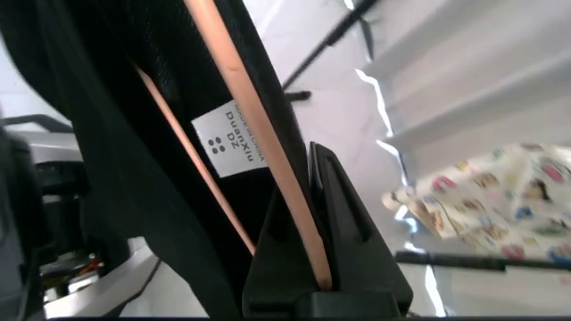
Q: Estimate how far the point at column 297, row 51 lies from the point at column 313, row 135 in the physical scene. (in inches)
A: Roughly 17.7 inches.
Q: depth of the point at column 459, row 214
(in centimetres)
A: It's 62.9 centimetres away.
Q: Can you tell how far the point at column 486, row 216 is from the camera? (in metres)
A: About 0.588 metres.
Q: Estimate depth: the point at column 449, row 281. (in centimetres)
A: Roughly 136.4 centimetres from the viewpoint.
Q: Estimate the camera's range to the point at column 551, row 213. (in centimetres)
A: 50.8 centimetres.
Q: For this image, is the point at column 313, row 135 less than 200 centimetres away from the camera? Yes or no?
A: Yes
